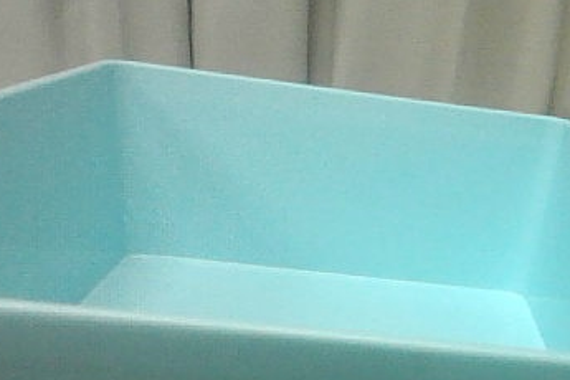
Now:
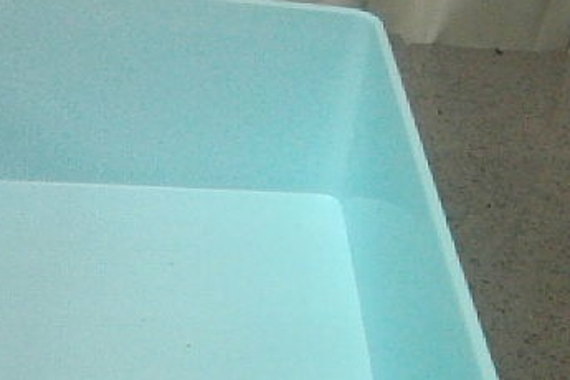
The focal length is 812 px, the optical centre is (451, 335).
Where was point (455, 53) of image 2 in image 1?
out of view
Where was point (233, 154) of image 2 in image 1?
[430, 252]
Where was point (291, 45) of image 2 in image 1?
[491, 148]
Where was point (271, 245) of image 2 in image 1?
[463, 323]
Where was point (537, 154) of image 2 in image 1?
out of view
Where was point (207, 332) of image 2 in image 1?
hidden
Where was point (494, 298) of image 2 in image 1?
out of view
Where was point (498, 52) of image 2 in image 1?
out of view
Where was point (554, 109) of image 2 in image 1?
out of view
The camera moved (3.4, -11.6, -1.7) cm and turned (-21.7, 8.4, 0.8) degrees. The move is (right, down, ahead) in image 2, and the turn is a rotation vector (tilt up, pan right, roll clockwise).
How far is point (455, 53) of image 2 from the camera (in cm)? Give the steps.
Match in image 1: out of view, so can't triangulate
Depth by eye: about 61.5 cm
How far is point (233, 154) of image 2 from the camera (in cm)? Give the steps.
Match in image 1: (430, 252)
Lens distortion: small
With the camera's turn undone = (430, 252) rotated by (21.7, -8.4, -0.8) degrees = (294, -92)
Shift in y = -92 - 154 = -246 px
Pixels from centre = -92 - 335 = -427 px
Depth = (focal length * move down - pixels from centre * move ahead) / shift = (812 * (-11.6) - (-427) * (-1.7)) / (-246) = (-9419.2 - 725.9) / (-246) = -10145.1 / (-246) = 41.2 cm
